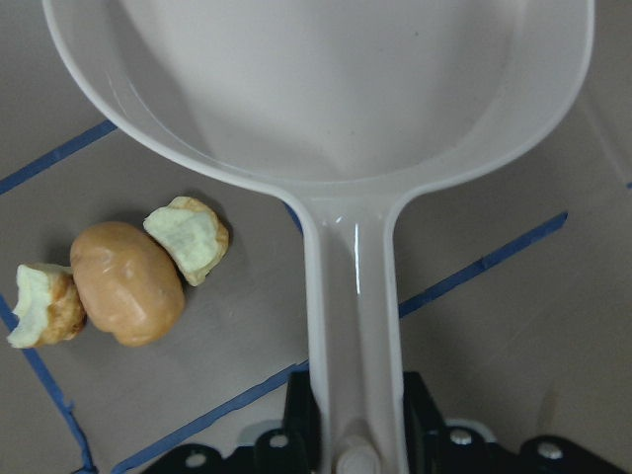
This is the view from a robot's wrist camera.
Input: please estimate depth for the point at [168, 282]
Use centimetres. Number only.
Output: 33.5
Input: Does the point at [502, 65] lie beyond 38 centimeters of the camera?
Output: No
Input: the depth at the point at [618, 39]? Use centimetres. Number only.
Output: 36.4
